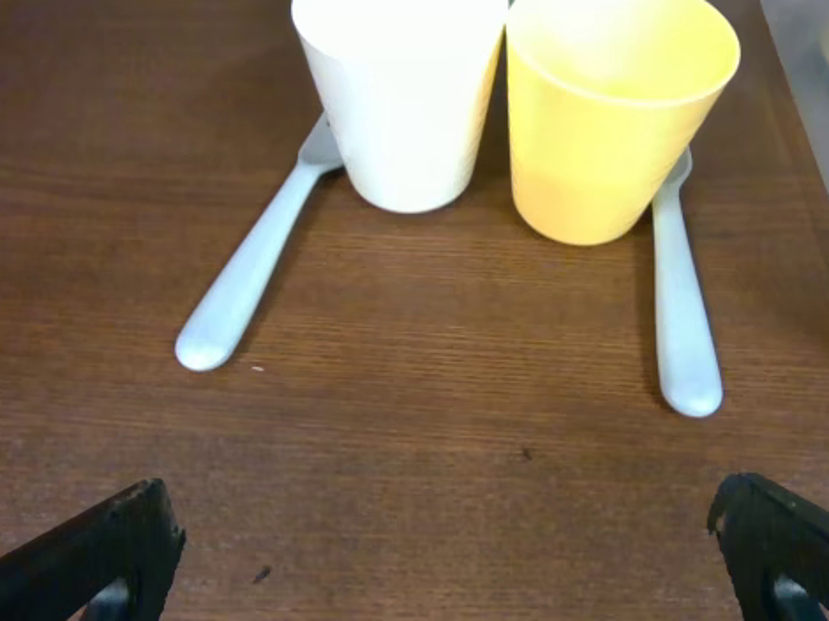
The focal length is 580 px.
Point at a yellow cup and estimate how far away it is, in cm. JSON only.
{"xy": [623, 50], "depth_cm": 22.3}
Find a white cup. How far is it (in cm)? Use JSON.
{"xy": [392, 89], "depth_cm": 19.0}
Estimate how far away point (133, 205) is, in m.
0.26
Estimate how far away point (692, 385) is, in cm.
20.3
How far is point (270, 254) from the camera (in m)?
0.23
